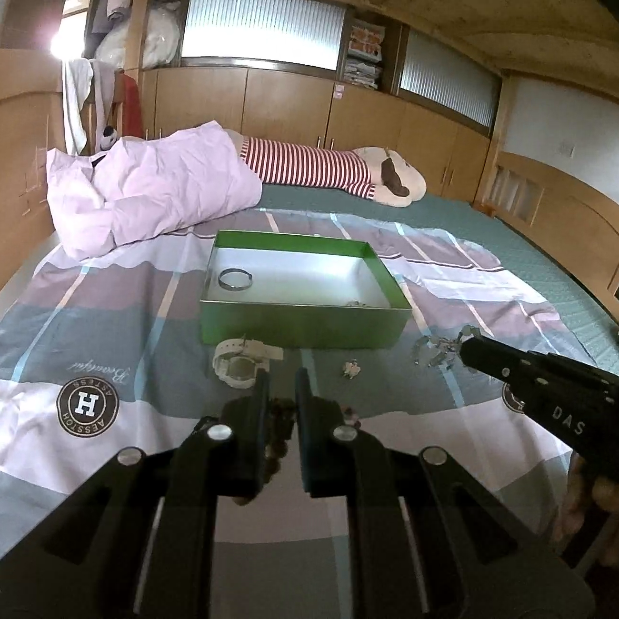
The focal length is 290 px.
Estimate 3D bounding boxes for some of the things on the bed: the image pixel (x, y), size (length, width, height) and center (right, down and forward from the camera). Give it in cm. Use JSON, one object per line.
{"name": "white wristwatch", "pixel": [236, 362], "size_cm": [7.4, 2.7, 5.4], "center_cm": [-6.8, 6.1, 31.0]}

